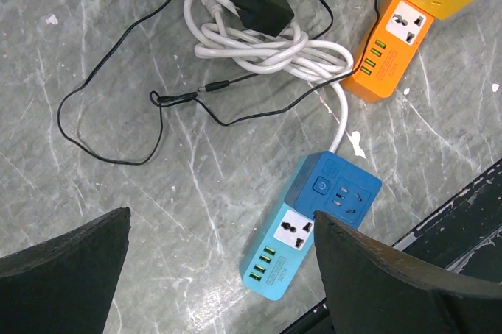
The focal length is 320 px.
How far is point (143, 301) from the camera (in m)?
0.363
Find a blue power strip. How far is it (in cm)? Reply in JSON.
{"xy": [331, 187], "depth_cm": 27.3}
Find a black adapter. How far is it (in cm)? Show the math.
Location: (265, 15)
Edge pixels: (239, 18), (293, 18)
Span in the image = 293 - 239 = 54 px
True span: about 5.1 cm
Distance = focal length * true span / span in the image = 320 * 5.1 / 54 = 30.2 cm
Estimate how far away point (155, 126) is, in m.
0.351
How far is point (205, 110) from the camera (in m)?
0.352
